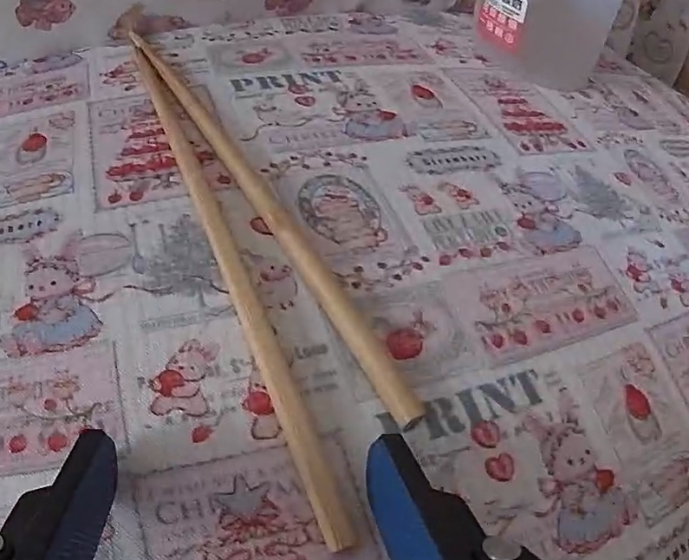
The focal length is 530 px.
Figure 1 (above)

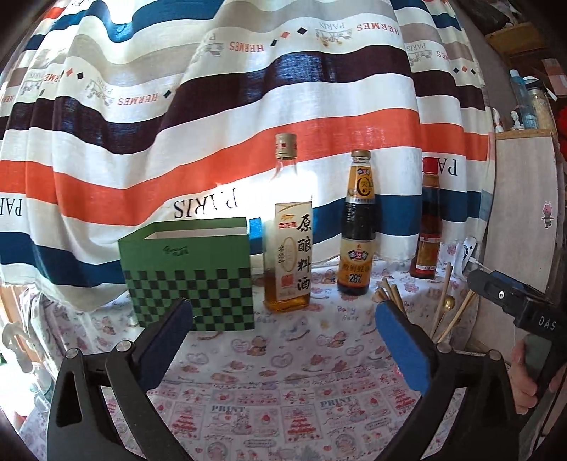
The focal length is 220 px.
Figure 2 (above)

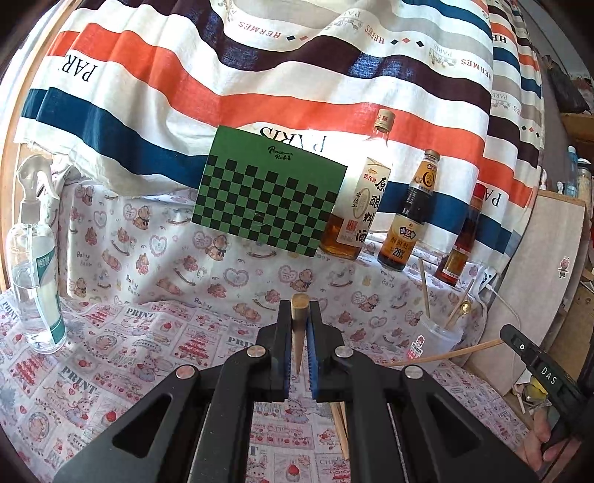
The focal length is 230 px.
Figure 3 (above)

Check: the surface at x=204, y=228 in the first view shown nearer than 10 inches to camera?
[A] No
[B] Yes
B

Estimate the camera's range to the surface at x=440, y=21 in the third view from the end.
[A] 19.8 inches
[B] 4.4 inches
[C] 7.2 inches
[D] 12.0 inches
D

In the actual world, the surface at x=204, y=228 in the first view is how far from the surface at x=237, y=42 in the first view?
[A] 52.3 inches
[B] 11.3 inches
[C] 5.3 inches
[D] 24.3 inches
C

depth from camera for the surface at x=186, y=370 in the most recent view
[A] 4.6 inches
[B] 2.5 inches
B

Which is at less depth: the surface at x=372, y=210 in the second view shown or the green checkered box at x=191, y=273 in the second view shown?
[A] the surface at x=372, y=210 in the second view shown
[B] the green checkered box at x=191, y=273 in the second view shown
B

